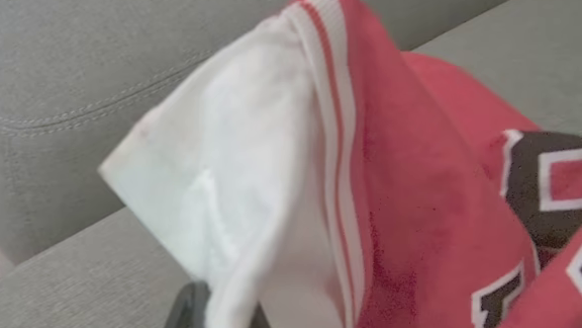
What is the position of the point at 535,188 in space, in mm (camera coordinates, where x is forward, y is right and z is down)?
(157, 71, 8)

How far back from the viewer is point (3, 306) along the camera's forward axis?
0.211m

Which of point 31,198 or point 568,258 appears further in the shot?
point 31,198

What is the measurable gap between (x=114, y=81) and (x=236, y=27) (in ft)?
0.326

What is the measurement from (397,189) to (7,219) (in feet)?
1.063

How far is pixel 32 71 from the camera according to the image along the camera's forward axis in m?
0.336

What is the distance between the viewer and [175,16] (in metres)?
0.373

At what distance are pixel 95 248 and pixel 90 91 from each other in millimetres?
143

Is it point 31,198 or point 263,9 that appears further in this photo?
point 263,9

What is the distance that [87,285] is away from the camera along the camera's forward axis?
0.217 meters

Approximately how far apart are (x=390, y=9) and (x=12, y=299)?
0.369 metres

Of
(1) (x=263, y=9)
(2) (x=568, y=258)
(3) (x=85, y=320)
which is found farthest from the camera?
(1) (x=263, y=9)

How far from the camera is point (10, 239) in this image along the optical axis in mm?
362

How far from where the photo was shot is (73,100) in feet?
1.091

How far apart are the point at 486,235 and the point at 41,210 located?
31.0 centimetres

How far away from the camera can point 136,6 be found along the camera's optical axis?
0.370m

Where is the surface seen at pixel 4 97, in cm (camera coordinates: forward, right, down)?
(32.9, -19.8, -4.8)

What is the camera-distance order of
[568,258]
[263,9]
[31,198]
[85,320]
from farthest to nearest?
[263,9], [31,198], [85,320], [568,258]

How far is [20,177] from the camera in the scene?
1.082ft

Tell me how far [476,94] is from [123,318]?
8.41 inches

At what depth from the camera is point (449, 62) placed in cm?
33.6

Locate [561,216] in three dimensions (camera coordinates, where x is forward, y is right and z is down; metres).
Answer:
(0.151, 0.076, 0.015)

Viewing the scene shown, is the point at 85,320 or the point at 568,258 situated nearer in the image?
the point at 568,258
